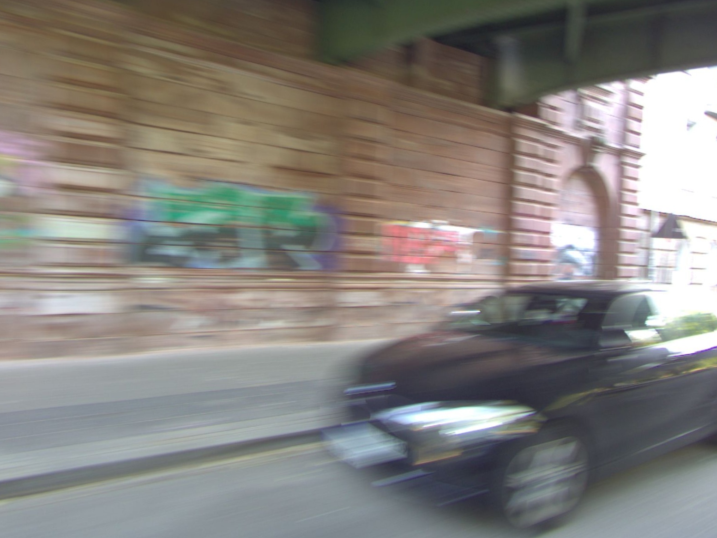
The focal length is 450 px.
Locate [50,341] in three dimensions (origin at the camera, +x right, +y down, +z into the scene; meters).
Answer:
(-3.80, 0.85, 5.44)

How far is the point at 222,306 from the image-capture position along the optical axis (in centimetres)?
672

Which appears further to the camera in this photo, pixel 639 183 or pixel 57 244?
pixel 639 183

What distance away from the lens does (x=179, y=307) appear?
6374mm

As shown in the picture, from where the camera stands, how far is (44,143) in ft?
17.6

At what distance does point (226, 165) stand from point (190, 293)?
1.88 metres

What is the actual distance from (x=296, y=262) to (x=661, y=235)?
34.2ft

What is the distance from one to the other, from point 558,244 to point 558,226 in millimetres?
428

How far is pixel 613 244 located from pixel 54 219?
12.3 meters

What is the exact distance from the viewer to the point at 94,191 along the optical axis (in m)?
5.73

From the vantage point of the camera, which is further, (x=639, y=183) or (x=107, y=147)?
(x=639, y=183)

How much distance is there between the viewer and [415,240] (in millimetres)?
8673

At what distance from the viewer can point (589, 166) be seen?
11.4 metres

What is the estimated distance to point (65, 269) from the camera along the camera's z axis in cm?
561

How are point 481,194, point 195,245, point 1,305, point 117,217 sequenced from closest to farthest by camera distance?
point 1,305, point 117,217, point 195,245, point 481,194

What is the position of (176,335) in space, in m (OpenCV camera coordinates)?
(-2.59, 0.91, 6.35)

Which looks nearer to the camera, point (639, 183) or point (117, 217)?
point (117, 217)

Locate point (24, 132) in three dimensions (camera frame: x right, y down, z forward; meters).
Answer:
(-4.06, -1.59, 5.37)

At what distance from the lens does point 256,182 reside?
696cm

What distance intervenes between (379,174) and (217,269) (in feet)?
10.4

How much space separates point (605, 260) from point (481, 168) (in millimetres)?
5104

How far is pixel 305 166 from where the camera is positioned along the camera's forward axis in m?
7.36

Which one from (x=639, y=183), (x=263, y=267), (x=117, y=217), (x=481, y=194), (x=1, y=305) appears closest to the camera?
(x=1, y=305)
